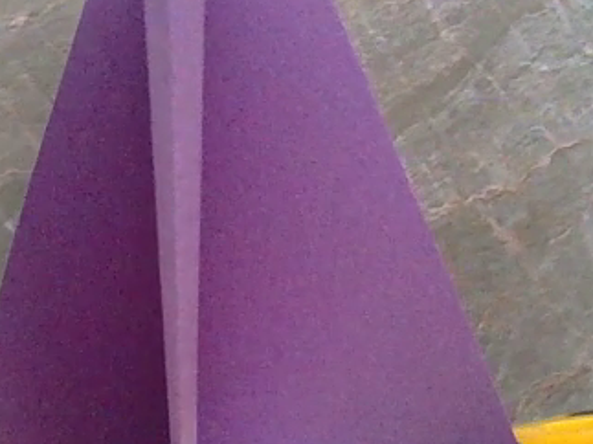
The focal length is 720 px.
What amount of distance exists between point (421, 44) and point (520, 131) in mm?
38

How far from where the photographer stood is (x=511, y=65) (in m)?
0.21

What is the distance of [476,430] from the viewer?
0.12 m

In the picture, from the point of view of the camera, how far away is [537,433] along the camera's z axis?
0.431 feet

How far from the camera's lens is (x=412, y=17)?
20.1 cm

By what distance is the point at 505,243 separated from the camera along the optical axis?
0.20 metres

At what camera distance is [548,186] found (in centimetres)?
21.4

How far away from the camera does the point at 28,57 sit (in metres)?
0.15

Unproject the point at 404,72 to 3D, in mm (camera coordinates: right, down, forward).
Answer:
(27, -38, 197)

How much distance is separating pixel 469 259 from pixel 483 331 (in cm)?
1.9

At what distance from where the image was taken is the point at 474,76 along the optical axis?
8.17 inches

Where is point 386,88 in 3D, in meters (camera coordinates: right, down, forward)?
(0.022, -0.033, 0.193)

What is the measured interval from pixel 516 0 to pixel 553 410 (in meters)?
0.11

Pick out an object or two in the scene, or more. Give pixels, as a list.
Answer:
- paper plane [292, 268]
